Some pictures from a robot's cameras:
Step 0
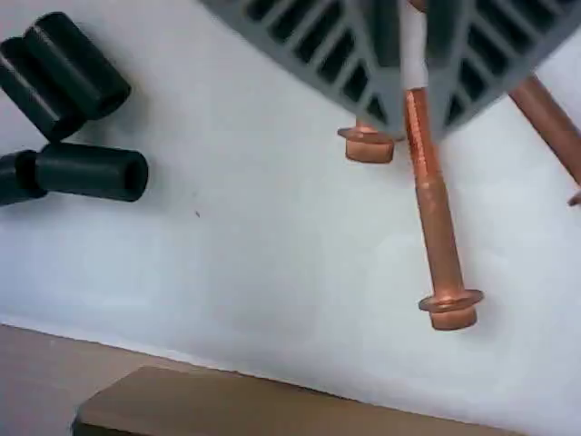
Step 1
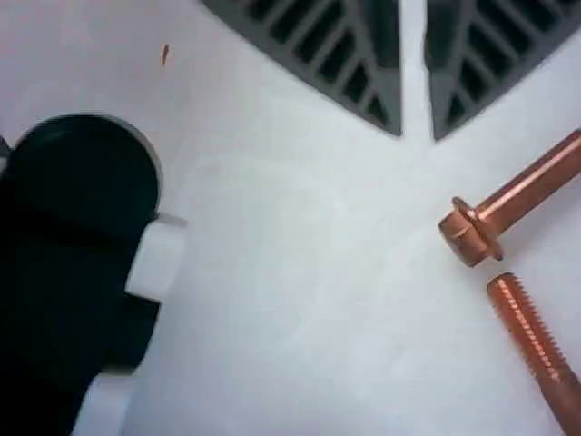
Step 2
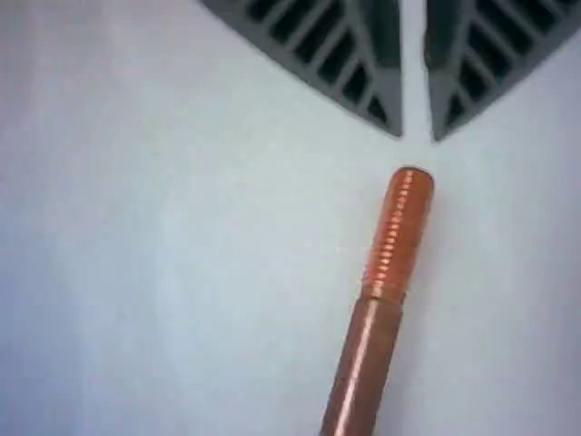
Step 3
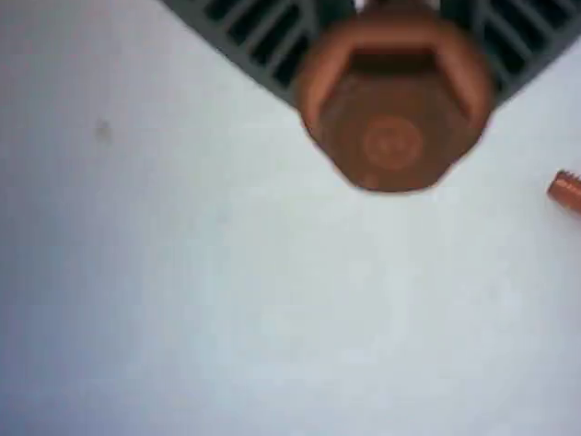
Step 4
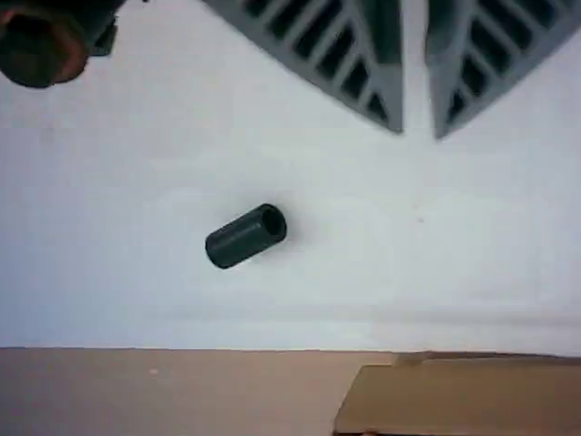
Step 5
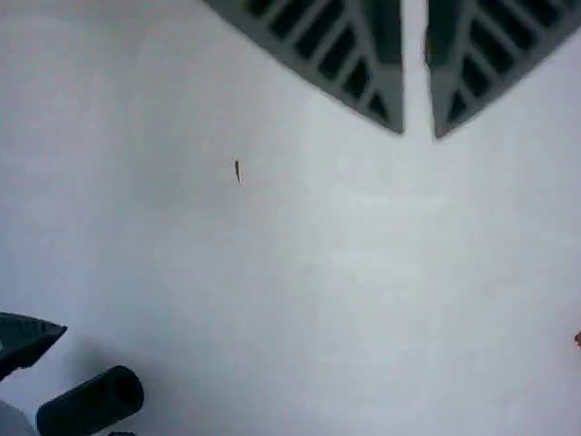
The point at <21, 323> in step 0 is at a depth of 0.207 m.
